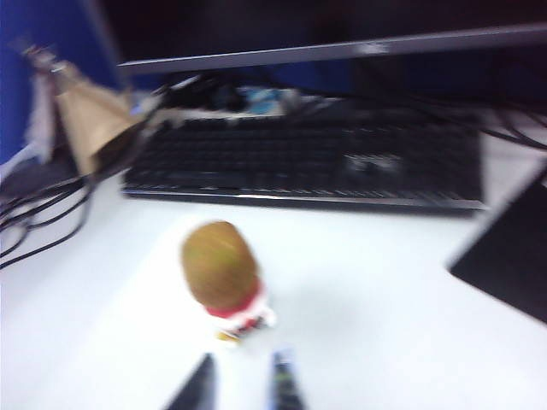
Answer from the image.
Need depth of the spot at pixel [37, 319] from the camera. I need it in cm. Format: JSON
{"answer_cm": 39.2}
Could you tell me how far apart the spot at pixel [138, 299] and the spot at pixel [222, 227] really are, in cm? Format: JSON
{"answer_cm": 15.8}
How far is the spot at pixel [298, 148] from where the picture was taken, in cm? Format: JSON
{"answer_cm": 46.2}
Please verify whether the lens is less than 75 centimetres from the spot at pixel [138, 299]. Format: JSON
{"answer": true}
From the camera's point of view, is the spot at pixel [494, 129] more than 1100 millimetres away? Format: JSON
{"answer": false}
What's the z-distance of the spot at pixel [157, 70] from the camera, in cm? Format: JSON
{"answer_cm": 49.2}
